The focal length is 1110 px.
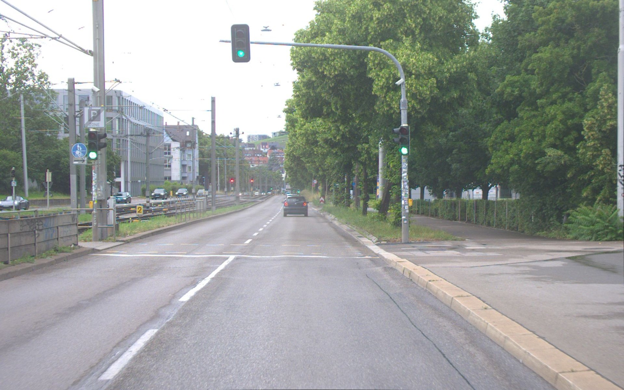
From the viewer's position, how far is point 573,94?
106 feet

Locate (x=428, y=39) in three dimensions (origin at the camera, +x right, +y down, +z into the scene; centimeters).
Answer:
(389, -493, 3646)

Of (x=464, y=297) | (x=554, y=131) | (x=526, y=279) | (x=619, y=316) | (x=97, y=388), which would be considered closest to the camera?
(x=97, y=388)

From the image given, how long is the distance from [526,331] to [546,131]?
74.0 ft

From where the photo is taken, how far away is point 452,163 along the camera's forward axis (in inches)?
2297

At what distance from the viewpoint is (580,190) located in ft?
104

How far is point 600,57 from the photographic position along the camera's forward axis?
1267 inches

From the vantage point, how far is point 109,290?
16.6 metres

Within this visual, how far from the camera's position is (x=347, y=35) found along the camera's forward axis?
124 feet

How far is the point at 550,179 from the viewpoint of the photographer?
3682cm

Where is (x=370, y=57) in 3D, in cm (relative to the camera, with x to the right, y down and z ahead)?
(204, -448, 3766)

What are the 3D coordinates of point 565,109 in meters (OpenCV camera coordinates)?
(7.29, -2.32, 31.80)

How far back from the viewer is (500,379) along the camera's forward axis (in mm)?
8700

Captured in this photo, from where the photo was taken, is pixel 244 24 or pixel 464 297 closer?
pixel 464 297

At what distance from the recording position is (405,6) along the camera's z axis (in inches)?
1438

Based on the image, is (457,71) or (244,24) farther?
(457,71)

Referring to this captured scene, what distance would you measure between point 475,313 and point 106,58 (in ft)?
70.5

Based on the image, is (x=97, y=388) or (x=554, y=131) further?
(x=554, y=131)

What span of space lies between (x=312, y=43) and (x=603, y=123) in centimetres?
1163

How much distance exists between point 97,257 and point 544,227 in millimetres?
17778

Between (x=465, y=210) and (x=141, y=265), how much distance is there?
40.4m

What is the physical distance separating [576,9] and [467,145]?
18.5 metres

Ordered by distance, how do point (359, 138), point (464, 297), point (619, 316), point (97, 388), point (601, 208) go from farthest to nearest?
1. point (359, 138)
2. point (601, 208)
3. point (464, 297)
4. point (619, 316)
5. point (97, 388)
